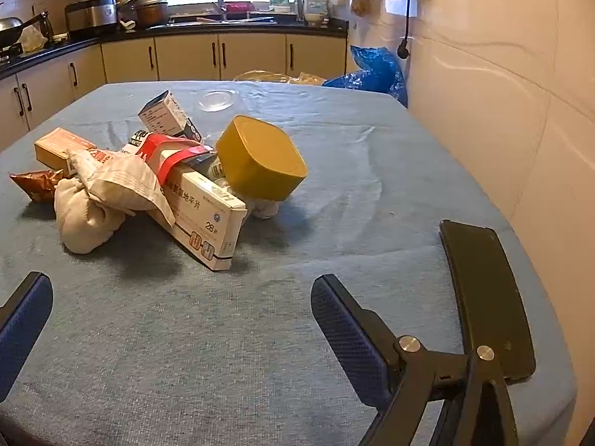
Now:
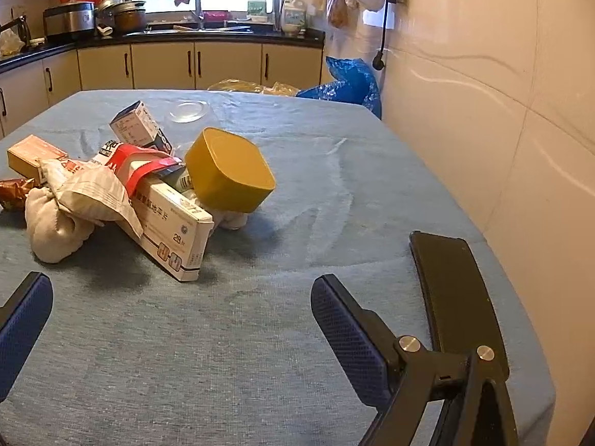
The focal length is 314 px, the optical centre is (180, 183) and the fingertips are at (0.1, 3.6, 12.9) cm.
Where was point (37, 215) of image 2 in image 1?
[66, 206]
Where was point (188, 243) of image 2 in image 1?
[221, 231]
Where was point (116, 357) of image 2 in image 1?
[147, 347]
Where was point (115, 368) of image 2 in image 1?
[146, 359]
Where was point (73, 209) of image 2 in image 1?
[103, 198]
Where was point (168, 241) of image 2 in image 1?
[200, 229]
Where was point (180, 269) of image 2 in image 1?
[212, 258]
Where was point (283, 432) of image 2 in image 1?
[313, 424]
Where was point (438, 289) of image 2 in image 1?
[466, 279]
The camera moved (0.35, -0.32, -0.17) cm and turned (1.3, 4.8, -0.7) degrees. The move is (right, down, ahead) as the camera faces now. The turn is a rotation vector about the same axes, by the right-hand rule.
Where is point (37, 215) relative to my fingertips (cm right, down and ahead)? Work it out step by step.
Match in image 1: (66, 206)
Lens distortion: small
With the camera's turn undone = (66, 206) rotated by (-1.3, -4.8, 0.7) degrees = (35, 213)
Shift in x = 35 - 37 = -2 px, too small to triangulate
Depth ≈ 22.9 cm
Right of the camera ≈ -11.3 cm
Down from the camera ≈ 2.5 cm
Offset = (right, down, depth) - fingertips = (-11.3, 2.5, 22.9) - (0.1, 3.6, 12.9) = (-11.4, -1.1, 10.0) cm
Between the fingers? no
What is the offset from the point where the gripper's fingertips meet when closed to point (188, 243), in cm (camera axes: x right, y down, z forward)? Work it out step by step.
Match in image 1: (221, 231)
Lens distortion: small
With the camera's turn undone = (221, 231) rotated by (-1.3, -4.8, 0.7) degrees = (194, 238)
Shift in x = 194 - 188 = 6 px, too small to triangulate
Depth ≈ 20.9 cm
Right of the camera = (x - centre x) * depth / focal length = (188 - 180) * 20.9 / 314 = 0.5 cm
Down from the camera = (y - centre y) * depth / focal length = (243 - 183) * 20.9 / 314 = 4.0 cm
Offset = (right, down, depth) - fingertips = (0.5, 4.0, 20.9) - (0.1, 3.6, 12.9) = (0.4, 0.4, 8.0) cm
Between the fingers? no
